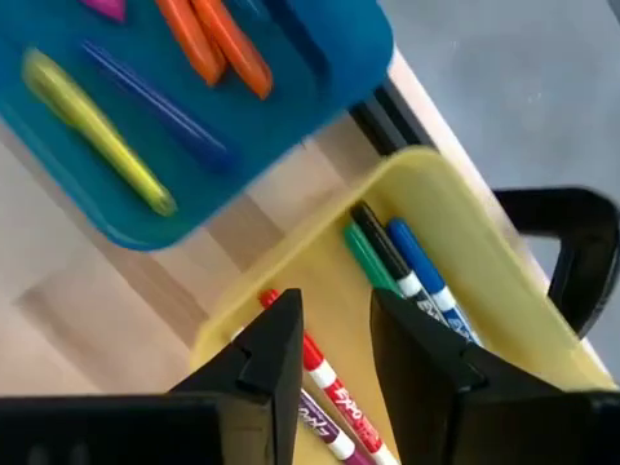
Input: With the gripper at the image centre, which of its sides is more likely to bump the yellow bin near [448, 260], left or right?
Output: Right
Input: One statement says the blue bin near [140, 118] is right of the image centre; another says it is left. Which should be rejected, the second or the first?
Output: The first
